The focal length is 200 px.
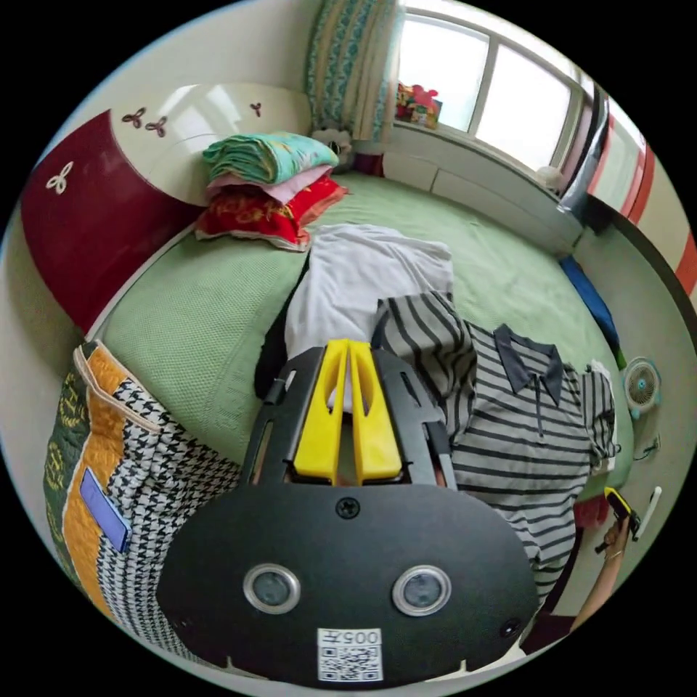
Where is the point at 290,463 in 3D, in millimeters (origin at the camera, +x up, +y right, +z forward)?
(-38, -21, 64)

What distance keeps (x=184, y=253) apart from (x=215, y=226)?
0.405 feet

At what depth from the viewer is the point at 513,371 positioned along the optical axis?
1.177 feet

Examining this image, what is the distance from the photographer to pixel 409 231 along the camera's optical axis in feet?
1.984

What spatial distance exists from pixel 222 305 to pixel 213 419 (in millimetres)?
221

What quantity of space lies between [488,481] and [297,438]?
1.196 ft

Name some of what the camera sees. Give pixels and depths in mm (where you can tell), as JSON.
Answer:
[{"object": "white garment", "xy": [363, 283], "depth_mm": 274}, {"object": "shirt", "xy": [508, 428], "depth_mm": 301}, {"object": "bright window", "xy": [494, 87]}, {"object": "houndstooth bag", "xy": [152, 494]}, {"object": "glossy red-and-cream headboard", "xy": [102, 203]}]

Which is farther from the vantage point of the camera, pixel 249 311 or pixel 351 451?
pixel 249 311

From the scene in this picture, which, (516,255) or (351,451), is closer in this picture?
(351,451)

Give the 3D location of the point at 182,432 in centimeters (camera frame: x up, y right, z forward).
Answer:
(-13.5, -29.2, 26.4)

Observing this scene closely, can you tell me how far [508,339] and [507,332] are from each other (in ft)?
0.071

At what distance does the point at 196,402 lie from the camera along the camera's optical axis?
254 mm

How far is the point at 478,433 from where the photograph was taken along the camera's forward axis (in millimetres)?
295

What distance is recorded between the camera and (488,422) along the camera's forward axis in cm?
30.5

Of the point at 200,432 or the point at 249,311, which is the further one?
the point at 249,311

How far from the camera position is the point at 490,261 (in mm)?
607

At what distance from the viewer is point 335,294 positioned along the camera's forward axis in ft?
0.848

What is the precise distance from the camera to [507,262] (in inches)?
25.31
